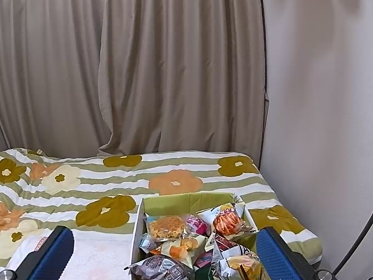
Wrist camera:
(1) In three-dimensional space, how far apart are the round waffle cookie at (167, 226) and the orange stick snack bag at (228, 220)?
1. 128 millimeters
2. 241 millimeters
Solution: 1. 128 millimeters
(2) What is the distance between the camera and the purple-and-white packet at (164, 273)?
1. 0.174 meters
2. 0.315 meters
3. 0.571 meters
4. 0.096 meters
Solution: 2. 0.315 meters
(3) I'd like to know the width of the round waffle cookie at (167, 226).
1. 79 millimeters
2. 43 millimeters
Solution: 1. 79 millimeters
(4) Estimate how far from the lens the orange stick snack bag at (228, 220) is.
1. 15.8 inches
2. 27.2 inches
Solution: 1. 15.8 inches
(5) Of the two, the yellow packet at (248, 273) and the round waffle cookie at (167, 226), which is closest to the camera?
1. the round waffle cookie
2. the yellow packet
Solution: 2. the yellow packet
